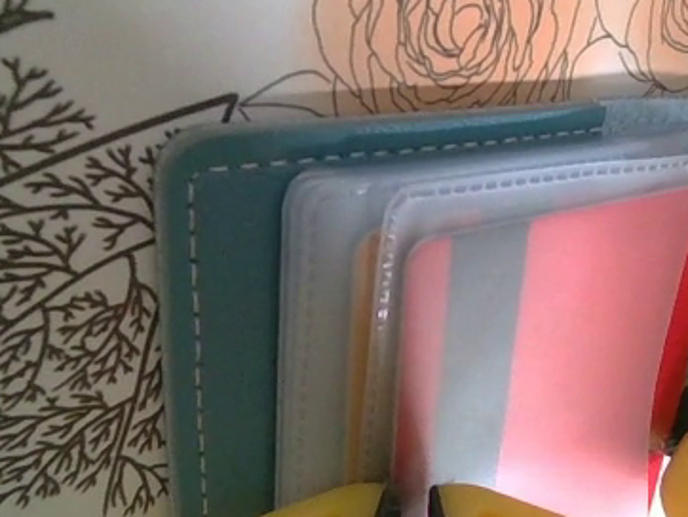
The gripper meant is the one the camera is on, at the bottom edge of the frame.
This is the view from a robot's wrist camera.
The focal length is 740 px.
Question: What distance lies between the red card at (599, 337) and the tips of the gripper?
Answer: 1.4 inches

